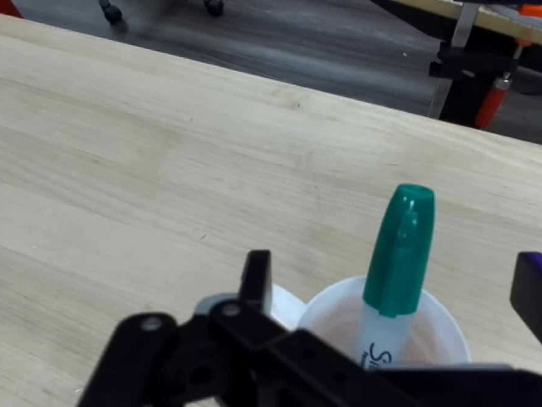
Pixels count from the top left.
### Confirm or deny: the green cap is wider than 35 mm.
A: No B: Yes
A

### I need the length of the green cap.
A: 84 mm B: 137 mm C: 51 mm
C

